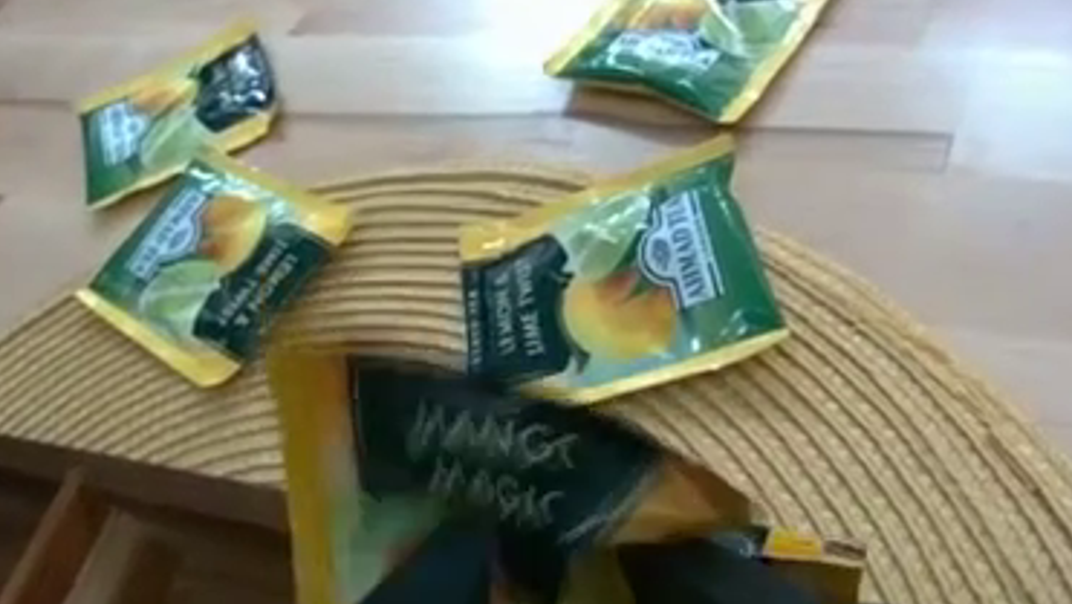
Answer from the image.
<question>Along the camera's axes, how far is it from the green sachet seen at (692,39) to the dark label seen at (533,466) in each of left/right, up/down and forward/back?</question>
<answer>0.053 m to the left, 0.110 m down and 0.172 m back</answer>
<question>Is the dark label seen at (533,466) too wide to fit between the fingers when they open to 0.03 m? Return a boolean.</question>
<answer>false</answer>
